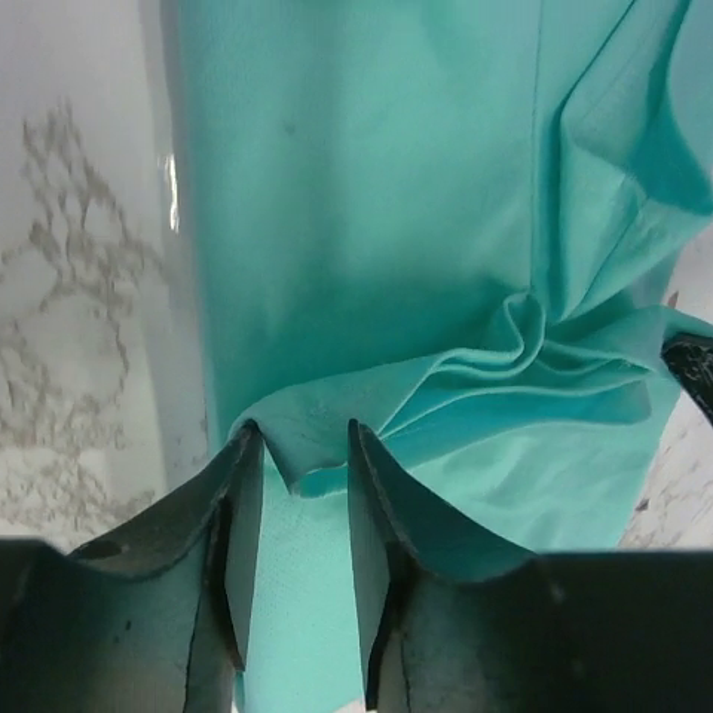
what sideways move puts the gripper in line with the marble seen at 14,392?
Left 7.5 cm

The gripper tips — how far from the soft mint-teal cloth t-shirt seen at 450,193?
9.1 cm

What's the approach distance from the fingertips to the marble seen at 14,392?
0.9 cm

